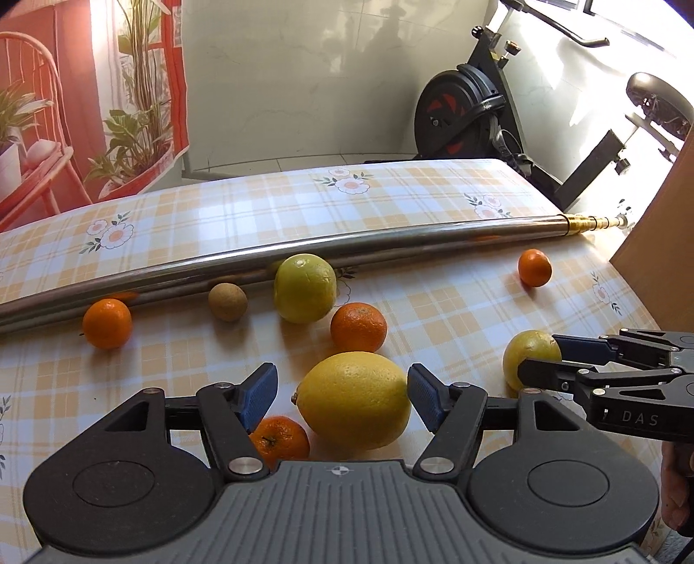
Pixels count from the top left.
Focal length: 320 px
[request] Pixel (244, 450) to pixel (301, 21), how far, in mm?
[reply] About 1320 mm.
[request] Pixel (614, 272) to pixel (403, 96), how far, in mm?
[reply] About 1268 mm.
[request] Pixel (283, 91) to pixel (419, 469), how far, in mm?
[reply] About 1333 mm.
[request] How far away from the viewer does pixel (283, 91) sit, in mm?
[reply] About 1078 mm.
